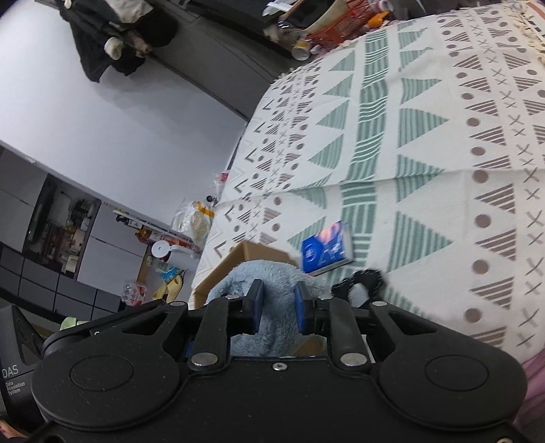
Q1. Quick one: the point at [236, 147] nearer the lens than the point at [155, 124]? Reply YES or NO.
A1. NO

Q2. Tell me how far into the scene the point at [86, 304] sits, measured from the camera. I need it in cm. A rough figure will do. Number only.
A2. 218

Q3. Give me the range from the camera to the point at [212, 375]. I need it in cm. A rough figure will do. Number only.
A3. 5

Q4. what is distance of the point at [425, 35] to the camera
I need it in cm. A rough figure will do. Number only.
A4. 30

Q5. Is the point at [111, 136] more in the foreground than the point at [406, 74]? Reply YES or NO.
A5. NO

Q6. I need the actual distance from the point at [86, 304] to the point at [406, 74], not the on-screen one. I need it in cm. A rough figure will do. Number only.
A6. 326

